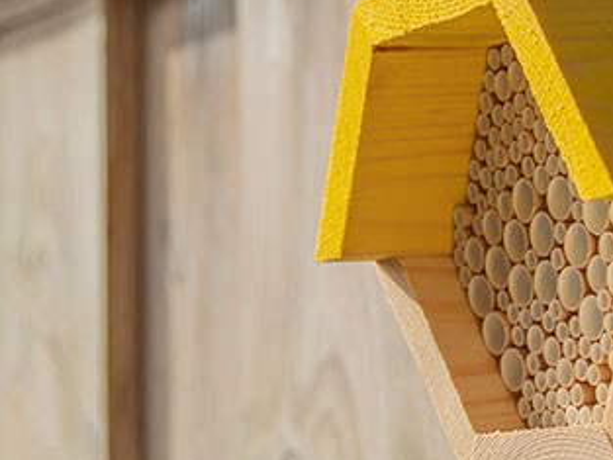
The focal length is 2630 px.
<question>camera distance: the surface at (471, 77) less than the surface at (359, 457)? (Y/N)</question>
<answer>Y</answer>
<question>camera to the bundle of bamboo tubes at (539, 259) distance pls
Report lengths in inches.</question>
<answer>36.1</answer>
<question>How far is the surface at (518, 128) from the bundle of bamboo tubes at (539, 259) in inches?</question>
<answer>1.9</answer>
